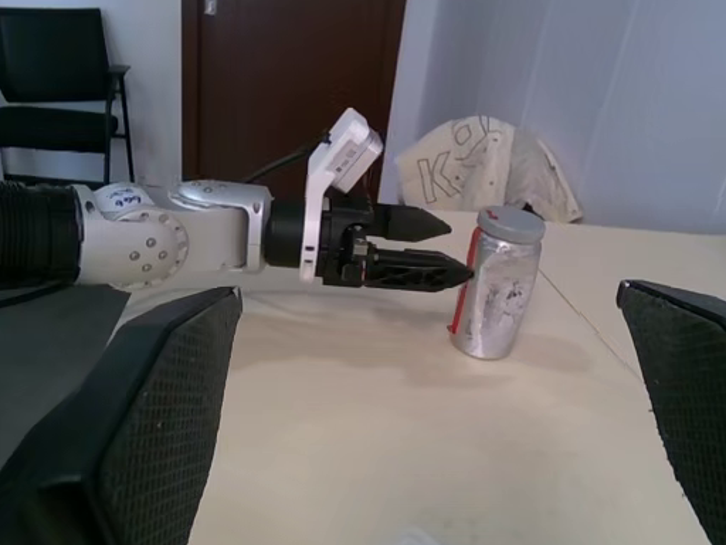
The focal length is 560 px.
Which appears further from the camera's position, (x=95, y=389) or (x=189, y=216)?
(x=189, y=216)

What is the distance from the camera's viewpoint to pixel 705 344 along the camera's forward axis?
75 millimetres

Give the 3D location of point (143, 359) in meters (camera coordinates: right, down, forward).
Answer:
(-0.027, 0.011, 0.070)

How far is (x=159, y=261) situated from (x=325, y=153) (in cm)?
12.0

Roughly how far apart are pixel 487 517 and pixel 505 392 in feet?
0.374

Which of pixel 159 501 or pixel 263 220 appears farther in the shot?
pixel 263 220

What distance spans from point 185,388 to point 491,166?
1296mm

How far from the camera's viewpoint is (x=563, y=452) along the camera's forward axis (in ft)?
1.118

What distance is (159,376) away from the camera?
7.0cm

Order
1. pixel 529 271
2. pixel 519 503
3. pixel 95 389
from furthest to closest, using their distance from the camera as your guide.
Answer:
pixel 529 271 > pixel 519 503 > pixel 95 389

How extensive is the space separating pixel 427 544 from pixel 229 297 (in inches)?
8.71

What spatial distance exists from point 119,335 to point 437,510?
0.252 m

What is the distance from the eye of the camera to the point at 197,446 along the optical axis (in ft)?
0.265

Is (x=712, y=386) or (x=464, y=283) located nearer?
(x=712, y=386)

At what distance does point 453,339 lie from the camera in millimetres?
431

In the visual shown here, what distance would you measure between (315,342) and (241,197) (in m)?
0.117

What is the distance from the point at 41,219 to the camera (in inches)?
12.00

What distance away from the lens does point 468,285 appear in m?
0.402

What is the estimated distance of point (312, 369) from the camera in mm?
379

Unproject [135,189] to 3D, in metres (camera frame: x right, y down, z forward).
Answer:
(-0.134, -0.049, 0.337)

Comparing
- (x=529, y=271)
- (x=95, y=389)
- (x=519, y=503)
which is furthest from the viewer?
(x=529, y=271)

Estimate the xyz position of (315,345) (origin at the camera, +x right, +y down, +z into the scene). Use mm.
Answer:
(-33, 52, 406)

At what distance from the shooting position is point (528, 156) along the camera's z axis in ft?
4.207
